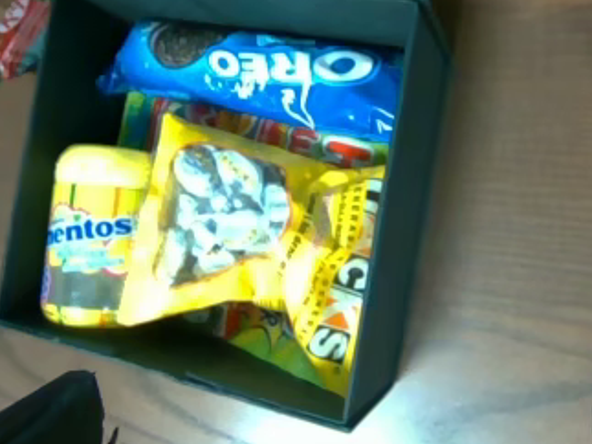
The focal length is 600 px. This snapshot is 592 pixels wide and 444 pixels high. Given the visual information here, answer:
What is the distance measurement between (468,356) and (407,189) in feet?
0.315

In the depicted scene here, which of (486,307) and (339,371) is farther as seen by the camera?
(486,307)

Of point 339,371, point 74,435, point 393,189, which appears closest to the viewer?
point 74,435

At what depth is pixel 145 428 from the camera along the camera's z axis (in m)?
0.375

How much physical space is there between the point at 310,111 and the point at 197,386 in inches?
5.54

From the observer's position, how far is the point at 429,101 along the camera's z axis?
283 mm

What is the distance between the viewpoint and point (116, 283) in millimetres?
309

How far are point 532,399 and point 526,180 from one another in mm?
109

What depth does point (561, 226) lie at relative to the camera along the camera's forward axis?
0.287 metres

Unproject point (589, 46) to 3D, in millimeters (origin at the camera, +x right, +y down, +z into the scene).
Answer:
(147, -87, 283)

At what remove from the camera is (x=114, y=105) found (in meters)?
0.357

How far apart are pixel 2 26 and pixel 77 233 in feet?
0.583

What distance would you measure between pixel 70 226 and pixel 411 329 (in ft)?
0.598

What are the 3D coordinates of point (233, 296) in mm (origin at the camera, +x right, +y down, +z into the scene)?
(-30, 37, 305)

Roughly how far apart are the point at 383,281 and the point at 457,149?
0.091 metres

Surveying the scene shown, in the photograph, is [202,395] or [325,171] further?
[202,395]

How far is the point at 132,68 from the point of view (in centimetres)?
32.9

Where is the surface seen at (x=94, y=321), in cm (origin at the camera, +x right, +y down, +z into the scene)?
(-10.0, 5.0, 30.8)

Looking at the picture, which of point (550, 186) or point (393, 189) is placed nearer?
point (393, 189)

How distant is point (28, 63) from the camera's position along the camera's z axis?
406mm

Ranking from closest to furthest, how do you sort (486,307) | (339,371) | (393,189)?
(393,189) → (339,371) → (486,307)

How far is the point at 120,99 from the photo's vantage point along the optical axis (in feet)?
1.176

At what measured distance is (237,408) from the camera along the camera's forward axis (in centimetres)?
35.2
